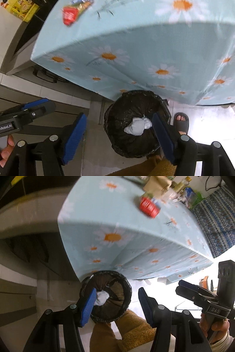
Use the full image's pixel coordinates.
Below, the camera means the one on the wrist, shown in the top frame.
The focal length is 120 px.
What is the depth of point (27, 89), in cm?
59.7
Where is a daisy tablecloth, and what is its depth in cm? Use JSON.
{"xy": [159, 43], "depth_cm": 12.4}
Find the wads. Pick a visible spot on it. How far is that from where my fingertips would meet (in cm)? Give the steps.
Where the fingertips would meet: at (119, 117), depth: about 12.9 cm
Wads: at (136, 127), depth: about 47.4 cm
Ahead = object depth - fingertip depth = 47.4 - 12.9 = 34.5 cm
Right of the fingertips: about 7.5 cm
Down from the fingertips: about 14.0 cm
Straight-line distance = sqrt(ahead^2 + right^2 + down^2) = sqrt(34.5^2 + 7.5^2 + 14.0^2) = 38.0 cm
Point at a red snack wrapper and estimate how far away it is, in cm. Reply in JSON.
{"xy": [70, 14], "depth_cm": 15.0}
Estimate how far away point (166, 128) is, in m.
0.088
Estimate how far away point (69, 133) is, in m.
0.080
